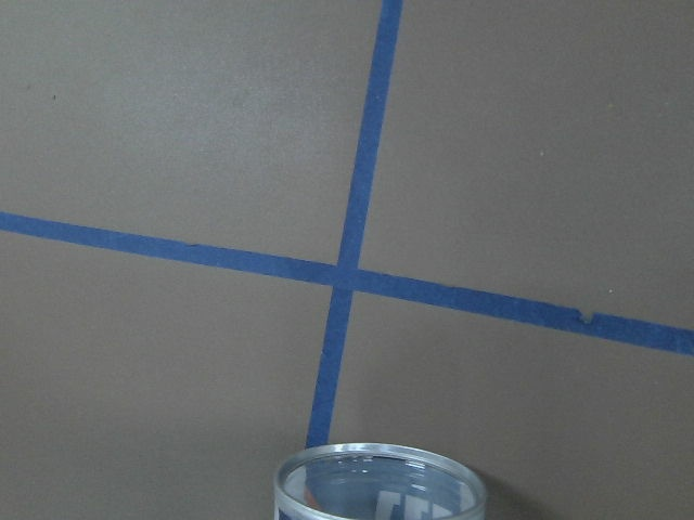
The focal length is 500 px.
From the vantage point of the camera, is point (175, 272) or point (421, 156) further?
point (175, 272)

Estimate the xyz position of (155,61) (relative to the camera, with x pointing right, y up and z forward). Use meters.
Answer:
(-0.101, 0.106, 0.266)

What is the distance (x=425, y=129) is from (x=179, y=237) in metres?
0.133

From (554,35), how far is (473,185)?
7.2 cm

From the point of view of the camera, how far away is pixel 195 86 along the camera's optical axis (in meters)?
0.258

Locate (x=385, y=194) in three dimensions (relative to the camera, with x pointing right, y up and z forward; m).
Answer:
(0.018, 0.031, 0.230)

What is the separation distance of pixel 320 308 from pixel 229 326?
0.157ft

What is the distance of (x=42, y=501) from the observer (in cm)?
26.9

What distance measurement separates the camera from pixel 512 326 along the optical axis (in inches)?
8.37

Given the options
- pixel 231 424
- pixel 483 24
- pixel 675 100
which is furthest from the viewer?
pixel 231 424

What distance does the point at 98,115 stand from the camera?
27.3cm

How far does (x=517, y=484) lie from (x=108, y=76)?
28.6 cm

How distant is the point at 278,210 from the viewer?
0.797ft

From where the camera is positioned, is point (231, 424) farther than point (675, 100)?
Yes

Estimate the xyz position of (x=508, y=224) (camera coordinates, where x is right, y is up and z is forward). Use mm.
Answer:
(69, 16, 215)

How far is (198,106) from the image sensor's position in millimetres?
257

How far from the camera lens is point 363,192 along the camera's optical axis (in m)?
0.232

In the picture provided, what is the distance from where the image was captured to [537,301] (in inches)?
8.29

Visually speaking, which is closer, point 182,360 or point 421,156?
point 421,156

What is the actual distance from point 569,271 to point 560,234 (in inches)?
0.62

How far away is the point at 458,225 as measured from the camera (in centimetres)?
22.1

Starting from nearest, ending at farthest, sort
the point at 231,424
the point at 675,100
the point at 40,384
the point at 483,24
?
the point at 675,100 < the point at 483,24 < the point at 231,424 < the point at 40,384

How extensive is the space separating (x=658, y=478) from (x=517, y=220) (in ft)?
0.378
